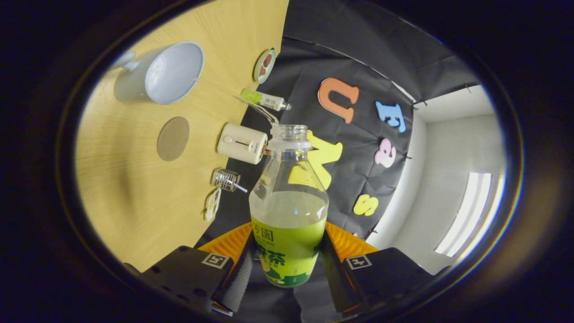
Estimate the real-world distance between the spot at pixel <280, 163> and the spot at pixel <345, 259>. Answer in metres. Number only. 0.088
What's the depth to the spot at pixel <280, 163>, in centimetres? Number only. 10.1
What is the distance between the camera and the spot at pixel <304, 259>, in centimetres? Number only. 9.8
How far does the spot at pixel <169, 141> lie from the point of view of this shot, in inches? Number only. 8.6
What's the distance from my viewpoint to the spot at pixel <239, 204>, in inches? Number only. 31.9
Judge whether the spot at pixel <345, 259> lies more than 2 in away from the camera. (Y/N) Y
